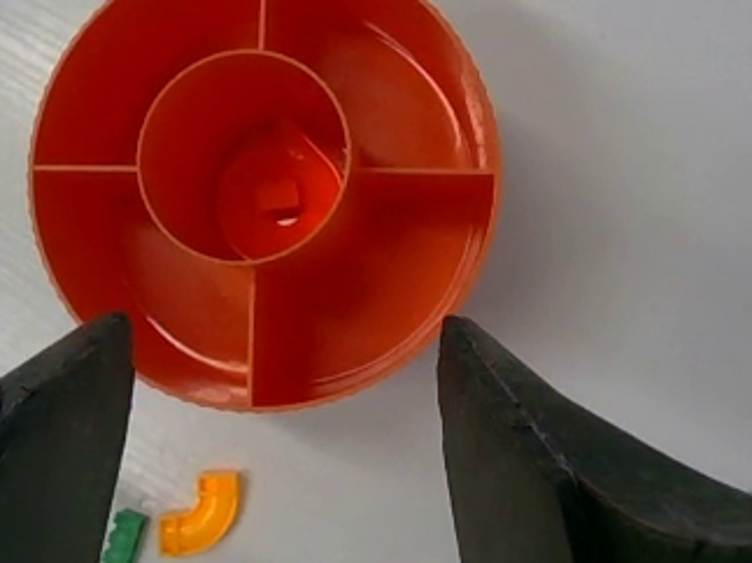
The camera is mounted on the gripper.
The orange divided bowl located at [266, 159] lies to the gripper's left.
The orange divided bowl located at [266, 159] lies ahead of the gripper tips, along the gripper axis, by 0.15 m.
